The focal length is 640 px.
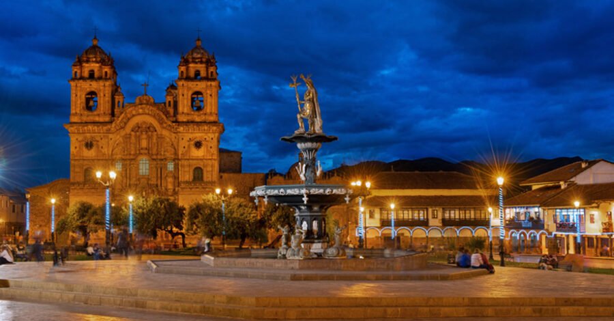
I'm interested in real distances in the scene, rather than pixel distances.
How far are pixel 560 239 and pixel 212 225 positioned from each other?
25.8m

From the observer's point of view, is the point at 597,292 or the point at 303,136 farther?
the point at 303,136

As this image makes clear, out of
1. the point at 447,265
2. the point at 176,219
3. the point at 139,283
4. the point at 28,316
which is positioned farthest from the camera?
the point at 176,219

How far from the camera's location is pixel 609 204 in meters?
43.0

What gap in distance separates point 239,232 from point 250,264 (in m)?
28.2

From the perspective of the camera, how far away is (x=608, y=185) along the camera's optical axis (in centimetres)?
4531

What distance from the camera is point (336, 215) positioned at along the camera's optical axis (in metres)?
65.8

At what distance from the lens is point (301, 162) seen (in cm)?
2317

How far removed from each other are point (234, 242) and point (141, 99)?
690 inches

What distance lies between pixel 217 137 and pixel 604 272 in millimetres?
46909

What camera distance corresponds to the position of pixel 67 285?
14.6m

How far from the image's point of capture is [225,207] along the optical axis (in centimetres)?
4581

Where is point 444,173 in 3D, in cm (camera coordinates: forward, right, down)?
(6831, 1459, 141)

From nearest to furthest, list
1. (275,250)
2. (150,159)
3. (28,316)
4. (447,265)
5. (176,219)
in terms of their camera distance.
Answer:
(28,316) → (447,265) → (275,250) → (176,219) → (150,159)

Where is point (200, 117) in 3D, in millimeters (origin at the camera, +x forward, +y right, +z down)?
(65875, -10927, -4364)

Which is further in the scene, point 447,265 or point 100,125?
point 100,125

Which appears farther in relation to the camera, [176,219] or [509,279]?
[176,219]

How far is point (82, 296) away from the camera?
1393cm

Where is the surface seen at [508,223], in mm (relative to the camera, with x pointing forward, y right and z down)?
(53594, 16785, 5254)

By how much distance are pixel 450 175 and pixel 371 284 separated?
54.9 metres

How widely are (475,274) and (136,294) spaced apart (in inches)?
357

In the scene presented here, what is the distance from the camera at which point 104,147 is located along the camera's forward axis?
64.9m

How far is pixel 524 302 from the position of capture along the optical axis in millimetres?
12289
